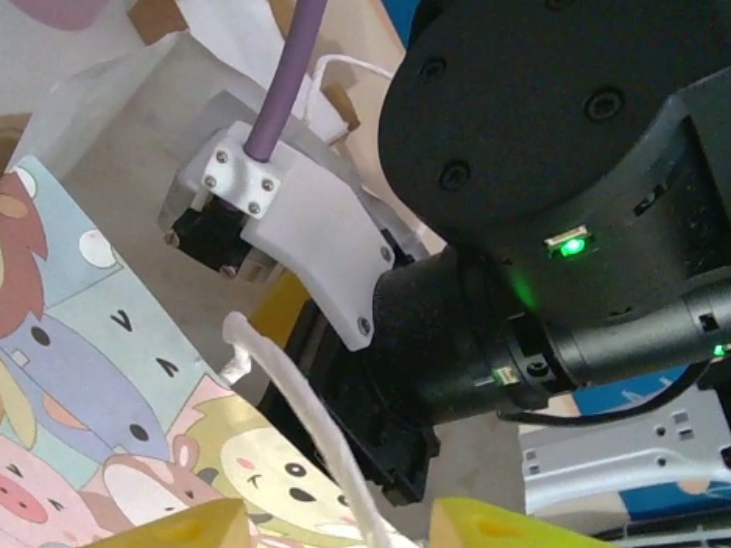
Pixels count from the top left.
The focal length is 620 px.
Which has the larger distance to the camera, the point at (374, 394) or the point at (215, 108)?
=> point at (215, 108)
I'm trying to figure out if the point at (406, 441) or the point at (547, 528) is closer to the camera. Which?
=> point at (547, 528)
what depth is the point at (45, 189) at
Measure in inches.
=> 5.3
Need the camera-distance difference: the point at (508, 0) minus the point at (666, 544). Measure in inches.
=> -24.3
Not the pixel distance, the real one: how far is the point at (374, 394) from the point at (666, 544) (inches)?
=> 28.0
